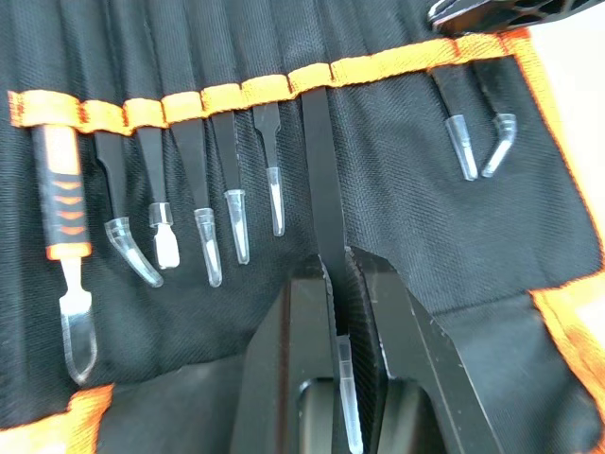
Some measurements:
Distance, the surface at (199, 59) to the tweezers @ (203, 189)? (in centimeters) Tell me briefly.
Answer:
Somewhere around 4.7 centimeters.
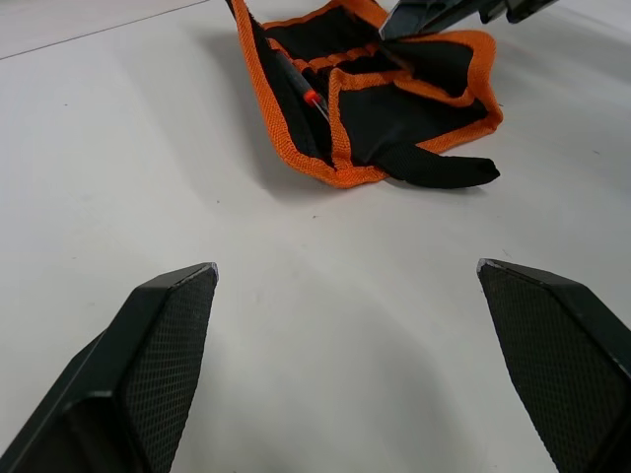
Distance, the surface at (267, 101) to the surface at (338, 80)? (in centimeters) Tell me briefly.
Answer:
Somewhere around 4.8 centimeters.
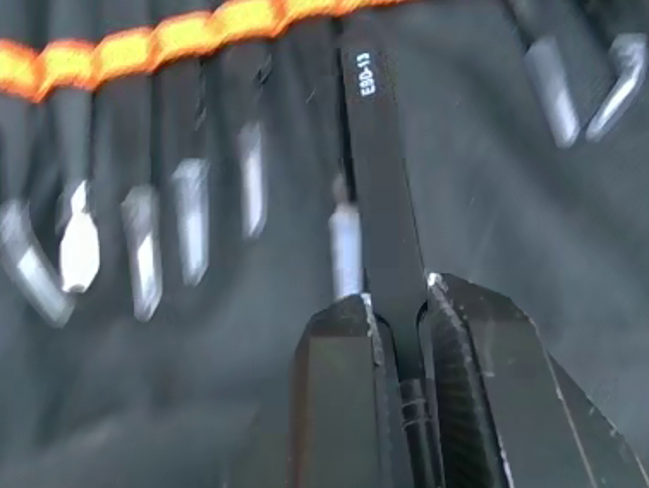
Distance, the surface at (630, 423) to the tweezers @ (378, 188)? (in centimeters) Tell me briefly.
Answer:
Somewhere around 5.7 centimeters.
